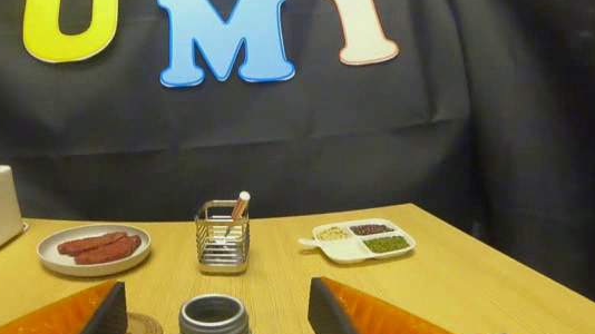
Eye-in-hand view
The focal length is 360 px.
### From the camera, how far is the point at column 194, row 288 (cm)? No need to be exact. Reply in plain English.
The point at column 194, row 288 lies at roughly 43cm from the camera.

### From the camera, how far is the point at column 398, row 255 (cm)? No need to be exact. Reply in plain English.
The point at column 398, row 255 lies at roughly 50cm from the camera.

### From the camera, how far is the point at column 485, row 302 (cm)? No need to be exact. Reply in plain English.
The point at column 485, row 302 lies at roughly 36cm from the camera.

### From the camera, how far is the point at column 138, row 328 (cm)? No need to be exact. Reply in plain English.
The point at column 138, row 328 lies at roughly 33cm from the camera.

### From the camera, how far is the point at column 371, row 257 (cm)? No need to be exact. Reply in plain English.
The point at column 371, row 257 lies at roughly 49cm from the camera.

### From the camera, how far is the point at column 23, row 57 (cm)? No need to be exact. Reply in plain English.
The point at column 23, row 57 lies at roughly 71cm from the camera.

### Camera-to-point at column 247, row 144 range (cm)? No need to be exact. Reply in plain English.
The estimated depth of the point at column 247, row 144 from the camera is 81cm.

